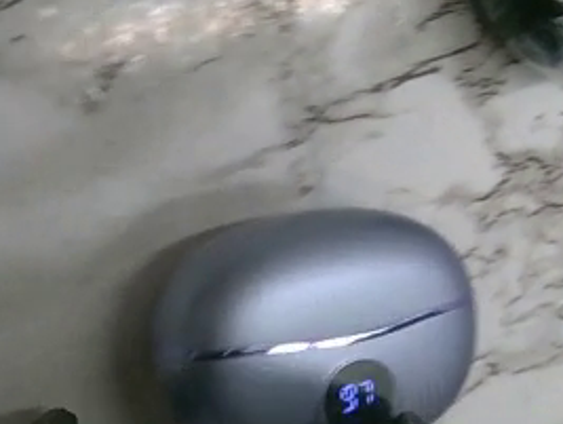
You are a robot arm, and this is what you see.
For this photo, is the point at [553, 340] or the point at [15, 391] closer to the camera?
That would be the point at [15, 391].

How far does the camera sit from the point at [249, 239]? (in mm) Roughly is fine.
141 millimeters from the camera.

How far away does the point at [146, 43] sit from the point where this was shot? (in mm) Roughly is fine.
Close to 151 millimeters.

What is the depth value of the point at [351, 391]? (in mm) Roughly is fine.
It's roughly 139 millimeters from the lens.

